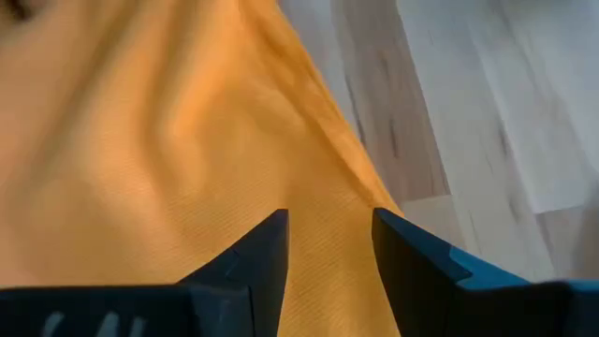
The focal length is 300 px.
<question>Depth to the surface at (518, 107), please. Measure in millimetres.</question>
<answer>184 mm</answer>
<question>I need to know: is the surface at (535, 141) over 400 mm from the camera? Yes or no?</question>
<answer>no</answer>
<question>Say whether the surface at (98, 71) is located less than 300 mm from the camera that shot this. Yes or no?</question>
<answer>yes</answer>
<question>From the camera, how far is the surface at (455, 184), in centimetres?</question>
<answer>16.8 cm</answer>
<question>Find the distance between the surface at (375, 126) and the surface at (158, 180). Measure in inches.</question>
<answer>4.8 in</answer>
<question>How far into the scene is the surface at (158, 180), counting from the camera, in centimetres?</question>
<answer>15.7 cm</answer>
